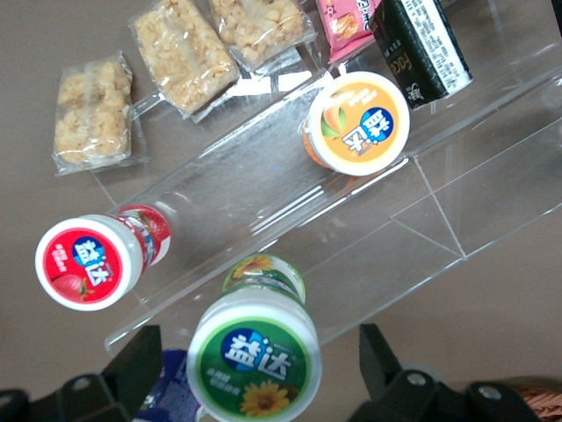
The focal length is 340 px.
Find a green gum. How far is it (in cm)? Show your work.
Location: (255, 357)
Endpoints: (193, 338), (316, 338)
Apparent size = 316 - 193 = 123 px
Actual size: about 4.9 cm
Depth = focal length * actual size / apparent size = 340 * 4.9 / 123 = 13.5 cm
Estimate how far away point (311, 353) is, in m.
0.132
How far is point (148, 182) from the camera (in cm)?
35.4
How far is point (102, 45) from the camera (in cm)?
33.7
